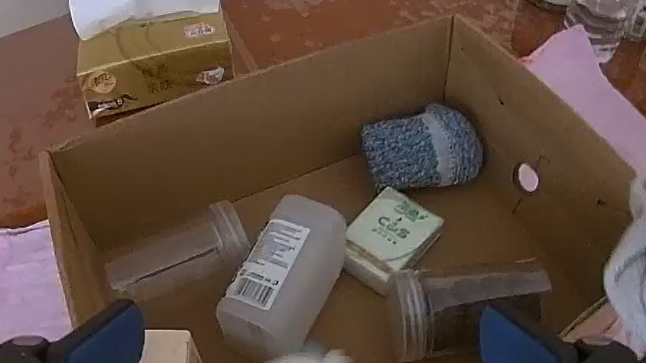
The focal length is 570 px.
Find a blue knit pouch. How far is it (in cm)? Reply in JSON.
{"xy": [423, 145], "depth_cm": 38.4}
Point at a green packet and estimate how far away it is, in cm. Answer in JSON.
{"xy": [394, 237], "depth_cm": 35.6}
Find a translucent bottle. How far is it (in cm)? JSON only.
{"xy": [282, 275], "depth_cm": 29.3}
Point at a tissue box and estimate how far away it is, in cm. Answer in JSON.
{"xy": [156, 57], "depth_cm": 44.1}
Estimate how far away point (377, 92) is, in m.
0.390
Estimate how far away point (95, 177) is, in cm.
32.4
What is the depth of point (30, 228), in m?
0.389
